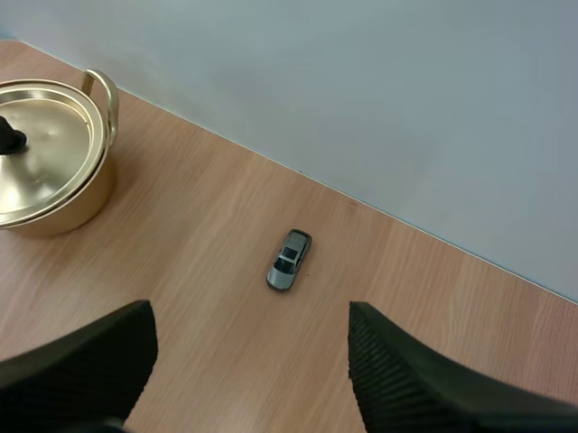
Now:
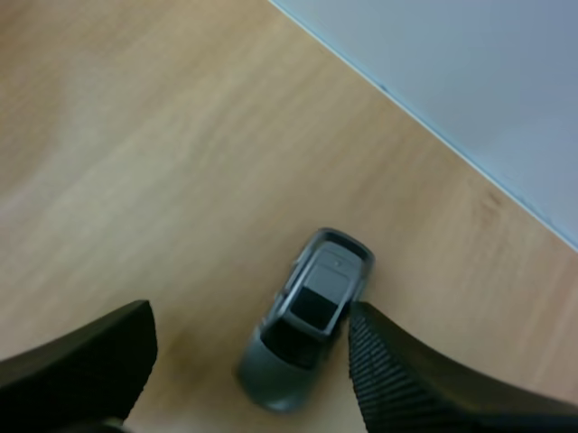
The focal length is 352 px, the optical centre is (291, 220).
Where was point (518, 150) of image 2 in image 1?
[350, 184]
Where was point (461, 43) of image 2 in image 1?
[316, 156]
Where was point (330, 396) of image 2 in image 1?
[303, 286]
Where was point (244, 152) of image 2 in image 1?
[252, 209]
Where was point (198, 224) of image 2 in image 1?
[241, 238]
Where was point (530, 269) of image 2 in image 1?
[372, 227]
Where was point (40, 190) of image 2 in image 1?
[181, 239]
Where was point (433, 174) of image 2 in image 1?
[327, 200]
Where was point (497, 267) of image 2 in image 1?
[358, 229]
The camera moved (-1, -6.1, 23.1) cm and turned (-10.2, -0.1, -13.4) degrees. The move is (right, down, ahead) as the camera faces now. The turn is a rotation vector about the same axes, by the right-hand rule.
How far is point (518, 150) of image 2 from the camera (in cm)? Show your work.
Same point in image 1: (350, 184)
Lens distortion: small
Corrected for the turn = (350, 184) rotated by (10.2, 0.1, 13.4) degrees = (367, 135)
Disparity in x = 367 − 518 = -151 px
Pixels from centre = 367 − 291 = 76 px
Depth = (focal length × move right − pixels from centre × move ahead) ÷ disparity = (352 × (-1) − 76 × 23.1) ÷ (-151) = (-352 − 1755.6) ÷ (-151) = -2107.6 ÷ (-151) = 14.0 cm
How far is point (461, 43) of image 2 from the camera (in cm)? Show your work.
Same point in image 1: (316, 156)
Lens distortion: small
Corrected for the turn = (316, 156) rotated by (10.2, 0.1, 13.4) degrees = (340, 97)
Disparity in x = 340 − 461 = -121 px
Pixels from centre = 340 − 291 = 49 px
Depth = (focal length × move right − pixels from centre × move ahead) ÷ disparity = (352 × (-1) − 49 × 23.1) ÷ (-121) = (-352 − 1131.9) ÷ (-121) = -1483.9 ÷ (-121) = 12.3 cm
